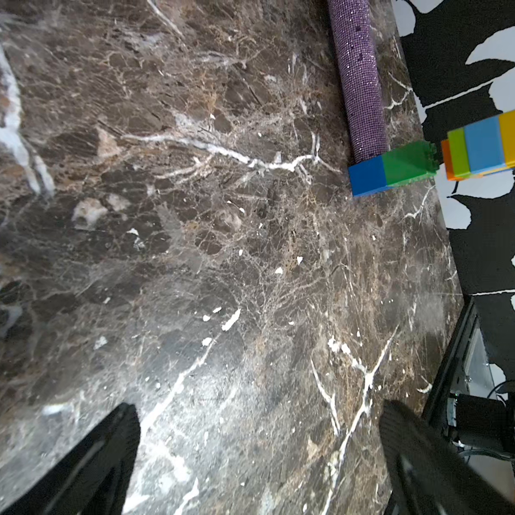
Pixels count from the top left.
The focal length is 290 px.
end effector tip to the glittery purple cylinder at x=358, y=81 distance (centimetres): 34
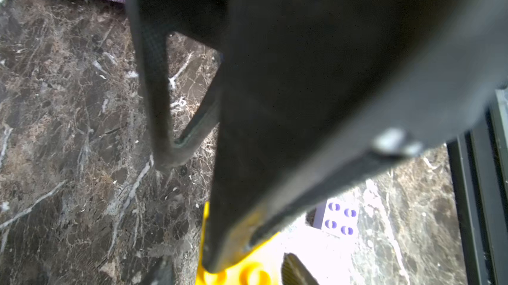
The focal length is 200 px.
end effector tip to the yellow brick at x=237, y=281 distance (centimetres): 2
